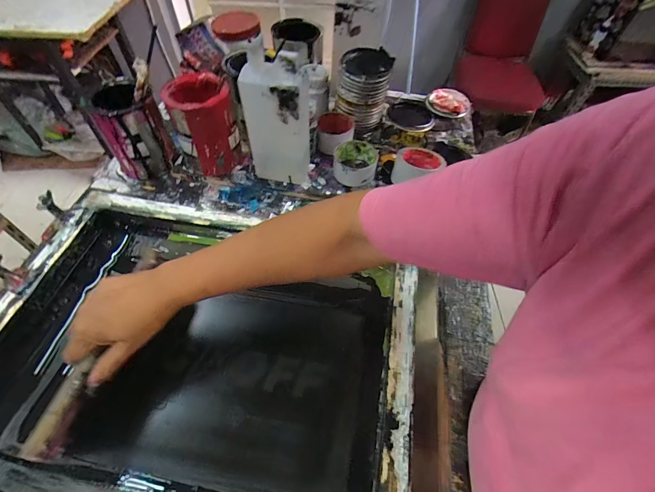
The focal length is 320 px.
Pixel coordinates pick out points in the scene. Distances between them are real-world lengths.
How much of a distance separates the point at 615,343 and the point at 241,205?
1.774ft

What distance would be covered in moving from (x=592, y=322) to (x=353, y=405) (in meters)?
0.290

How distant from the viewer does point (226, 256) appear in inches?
13.82

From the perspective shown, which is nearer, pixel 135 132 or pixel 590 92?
pixel 135 132

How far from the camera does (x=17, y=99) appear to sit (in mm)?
1501

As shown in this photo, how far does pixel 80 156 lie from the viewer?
1609mm

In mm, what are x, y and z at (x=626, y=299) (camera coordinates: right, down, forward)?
(168, 30, 179)

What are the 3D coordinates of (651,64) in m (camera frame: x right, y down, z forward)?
(1.628, -0.912, 1.601)

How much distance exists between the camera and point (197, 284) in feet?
1.163

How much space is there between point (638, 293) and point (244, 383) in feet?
1.297

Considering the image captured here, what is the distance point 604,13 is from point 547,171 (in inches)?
82.58

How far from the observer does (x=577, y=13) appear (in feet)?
5.266

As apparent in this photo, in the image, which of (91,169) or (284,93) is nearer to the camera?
(284,93)

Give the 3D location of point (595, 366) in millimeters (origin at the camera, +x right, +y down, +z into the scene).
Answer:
(164, 74, 195)

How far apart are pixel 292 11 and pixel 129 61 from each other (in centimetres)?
89.7

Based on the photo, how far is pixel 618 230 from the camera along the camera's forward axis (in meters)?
0.173

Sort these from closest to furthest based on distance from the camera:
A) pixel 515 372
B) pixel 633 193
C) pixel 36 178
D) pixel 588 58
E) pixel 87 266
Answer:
1. pixel 633 193
2. pixel 515 372
3. pixel 87 266
4. pixel 588 58
5. pixel 36 178

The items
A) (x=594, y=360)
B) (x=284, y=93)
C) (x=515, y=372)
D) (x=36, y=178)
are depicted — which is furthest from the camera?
(x=36, y=178)

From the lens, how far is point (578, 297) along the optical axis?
0.200 m

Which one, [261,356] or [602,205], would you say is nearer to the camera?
[602,205]

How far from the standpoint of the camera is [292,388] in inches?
16.15

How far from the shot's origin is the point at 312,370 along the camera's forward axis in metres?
0.423

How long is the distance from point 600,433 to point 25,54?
1.816m
